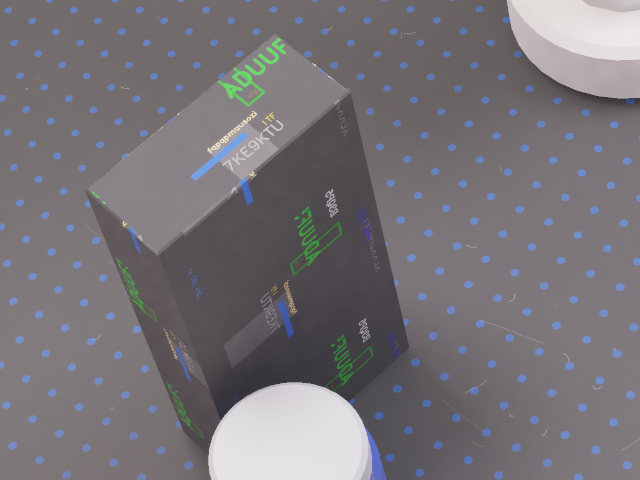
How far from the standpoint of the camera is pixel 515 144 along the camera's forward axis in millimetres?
1020

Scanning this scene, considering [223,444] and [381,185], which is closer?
[223,444]

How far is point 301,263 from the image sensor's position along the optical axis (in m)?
0.872

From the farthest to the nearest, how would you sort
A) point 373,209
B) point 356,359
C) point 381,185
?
point 381,185 → point 356,359 → point 373,209

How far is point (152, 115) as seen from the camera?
1056 mm

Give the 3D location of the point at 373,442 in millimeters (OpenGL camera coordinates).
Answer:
(19, -73, -866)

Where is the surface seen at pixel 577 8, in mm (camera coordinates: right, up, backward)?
(108, 97, -1010)

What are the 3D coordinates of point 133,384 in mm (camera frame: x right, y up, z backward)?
(-76, -59, -983)

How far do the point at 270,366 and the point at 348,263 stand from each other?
0.159 feet

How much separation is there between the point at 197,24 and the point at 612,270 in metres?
0.229

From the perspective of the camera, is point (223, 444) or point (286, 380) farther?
point (286, 380)

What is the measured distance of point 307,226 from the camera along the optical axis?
859 mm

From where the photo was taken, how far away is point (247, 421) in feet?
2.809

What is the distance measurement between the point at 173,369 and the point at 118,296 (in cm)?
11.2

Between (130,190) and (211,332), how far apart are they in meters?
0.068

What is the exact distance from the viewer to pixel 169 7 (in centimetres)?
108.8

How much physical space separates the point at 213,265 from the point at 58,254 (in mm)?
207

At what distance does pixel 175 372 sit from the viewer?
2.964ft

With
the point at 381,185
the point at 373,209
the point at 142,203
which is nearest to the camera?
the point at 142,203

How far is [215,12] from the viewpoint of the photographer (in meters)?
1.082

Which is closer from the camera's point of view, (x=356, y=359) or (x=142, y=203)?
(x=142, y=203)

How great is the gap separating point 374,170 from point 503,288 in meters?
0.082

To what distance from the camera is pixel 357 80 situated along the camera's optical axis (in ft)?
3.445
